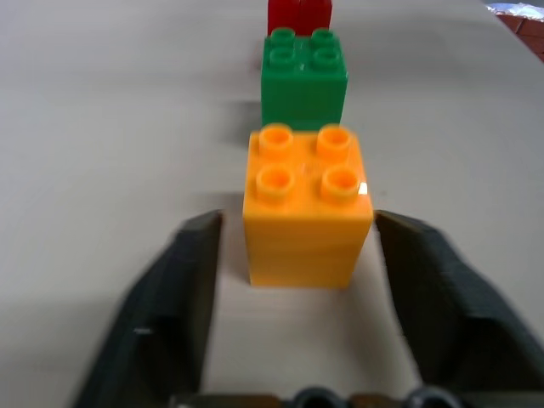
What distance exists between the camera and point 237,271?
0.344 ft

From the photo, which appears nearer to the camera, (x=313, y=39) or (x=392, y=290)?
(x=392, y=290)

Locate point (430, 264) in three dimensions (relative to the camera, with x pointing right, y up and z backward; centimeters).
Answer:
(3.6, -1.3, -7.5)

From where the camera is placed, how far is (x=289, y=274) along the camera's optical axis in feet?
0.33

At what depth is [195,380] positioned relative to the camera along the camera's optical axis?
7.3cm

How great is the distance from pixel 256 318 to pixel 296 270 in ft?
0.06

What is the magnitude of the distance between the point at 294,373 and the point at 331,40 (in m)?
0.12

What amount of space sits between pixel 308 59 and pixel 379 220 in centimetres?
6.4

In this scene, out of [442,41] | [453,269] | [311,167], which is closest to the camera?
[453,269]

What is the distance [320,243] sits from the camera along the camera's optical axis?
0.289 ft

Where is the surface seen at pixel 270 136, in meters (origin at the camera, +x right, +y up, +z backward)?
(0.000, 0.020, -0.097)

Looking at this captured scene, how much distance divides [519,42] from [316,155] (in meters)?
0.20

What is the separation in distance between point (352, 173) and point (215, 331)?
0.06 metres

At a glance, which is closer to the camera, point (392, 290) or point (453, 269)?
point (453, 269)

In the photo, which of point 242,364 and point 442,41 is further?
point 442,41

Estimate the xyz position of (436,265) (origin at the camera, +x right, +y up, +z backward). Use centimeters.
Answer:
(3.6, -1.3, -7.3)

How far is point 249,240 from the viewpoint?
0.09 metres

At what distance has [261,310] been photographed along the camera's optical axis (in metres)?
0.10

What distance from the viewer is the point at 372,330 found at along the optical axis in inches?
3.64

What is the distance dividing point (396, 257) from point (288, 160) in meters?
0.04

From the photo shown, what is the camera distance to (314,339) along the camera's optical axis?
9.2 centimetres

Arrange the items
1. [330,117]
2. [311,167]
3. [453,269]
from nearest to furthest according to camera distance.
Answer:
[453,269]
[311,167]
[330,117]

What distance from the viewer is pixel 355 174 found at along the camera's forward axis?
3.24 inches
